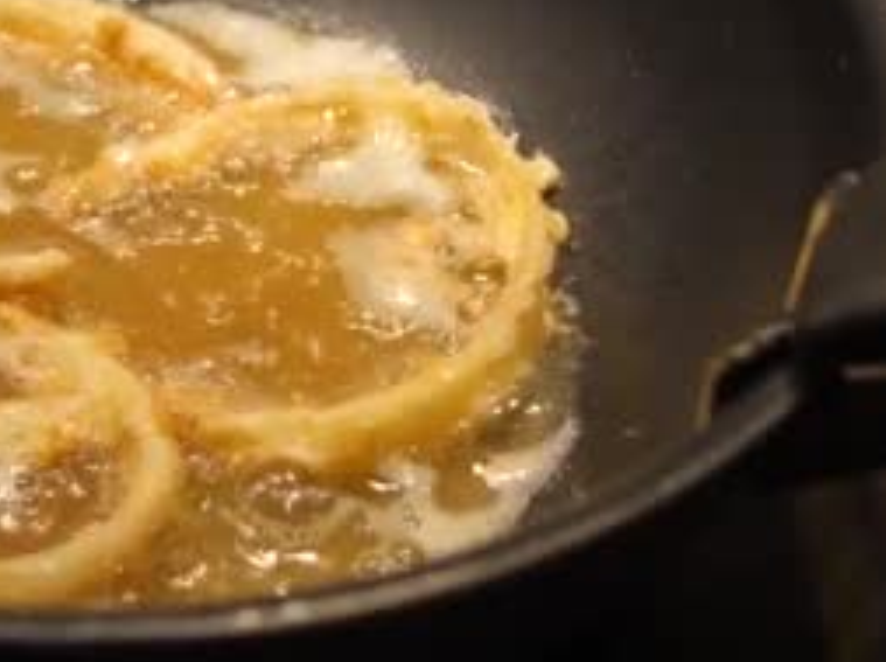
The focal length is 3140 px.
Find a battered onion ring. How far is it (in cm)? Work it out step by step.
Position in the image: (428, 380)
Endpoints: (120, 148), (534, 355)
Apparent size = √((534 − 120)² + (355 − 148)²) = 463 px
Physical size ≈ 7.3 cm
Distance = focal length × physical size / apparent size = 3140 × 7.3 / 463 = 49.5 cm
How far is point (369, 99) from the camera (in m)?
0.53
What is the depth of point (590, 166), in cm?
52.1
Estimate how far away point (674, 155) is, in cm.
50.1
